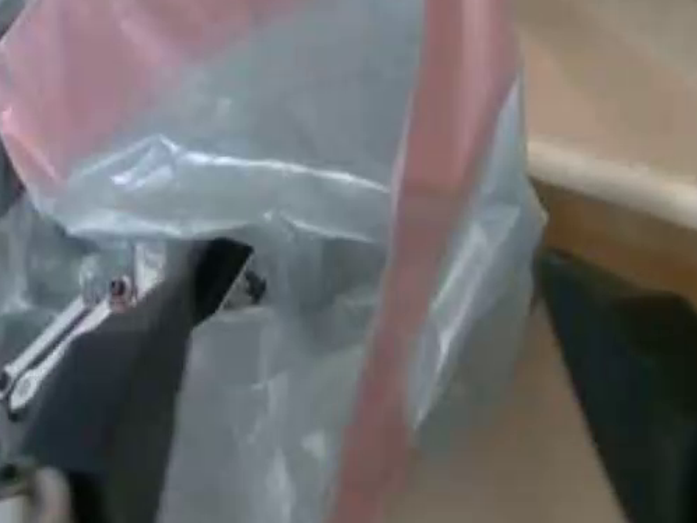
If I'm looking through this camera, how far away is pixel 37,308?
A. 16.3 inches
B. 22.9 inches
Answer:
B. 22.9 inches
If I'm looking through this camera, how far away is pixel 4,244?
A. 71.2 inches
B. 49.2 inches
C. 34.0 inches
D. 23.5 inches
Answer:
D. 23.5 inches
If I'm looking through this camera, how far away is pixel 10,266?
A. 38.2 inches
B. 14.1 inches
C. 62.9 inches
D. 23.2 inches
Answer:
D. 23.2 inches
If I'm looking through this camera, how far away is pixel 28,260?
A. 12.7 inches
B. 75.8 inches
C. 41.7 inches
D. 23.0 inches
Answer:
D. 23.0 inches
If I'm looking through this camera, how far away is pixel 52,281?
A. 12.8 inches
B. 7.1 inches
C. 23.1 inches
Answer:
C. 23.1 inches
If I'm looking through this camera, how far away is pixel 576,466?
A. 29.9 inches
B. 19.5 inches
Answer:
B. 19.5 inches
